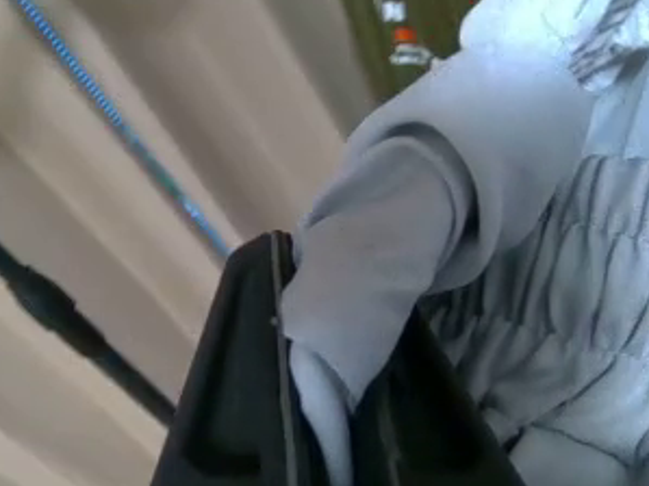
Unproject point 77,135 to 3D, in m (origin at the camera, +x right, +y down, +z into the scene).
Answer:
(-0.253, -0.109, 0.702)

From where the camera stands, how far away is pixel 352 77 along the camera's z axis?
797mm

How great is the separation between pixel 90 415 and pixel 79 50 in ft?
1.744

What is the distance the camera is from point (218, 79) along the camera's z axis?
72.7 centimetres

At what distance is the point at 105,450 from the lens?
100.8cm

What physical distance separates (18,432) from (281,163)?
1.723 feet

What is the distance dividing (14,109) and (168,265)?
10.04 inches

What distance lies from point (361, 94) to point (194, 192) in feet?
0.713

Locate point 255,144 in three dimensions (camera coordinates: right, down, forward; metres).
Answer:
(-0.079, -0.108, 0.783)

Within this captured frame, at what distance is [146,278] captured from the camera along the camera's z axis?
2.748ft

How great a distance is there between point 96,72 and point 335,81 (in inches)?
10.13

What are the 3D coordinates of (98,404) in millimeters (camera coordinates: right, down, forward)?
(-318, 227, 947)

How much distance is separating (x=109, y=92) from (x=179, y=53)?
79 millimetres

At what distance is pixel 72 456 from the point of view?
0.986 meters

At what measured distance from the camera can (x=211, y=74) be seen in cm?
72.1

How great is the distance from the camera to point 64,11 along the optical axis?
2.088ft

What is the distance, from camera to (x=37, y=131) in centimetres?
68.9

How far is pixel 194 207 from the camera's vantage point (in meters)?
0.797
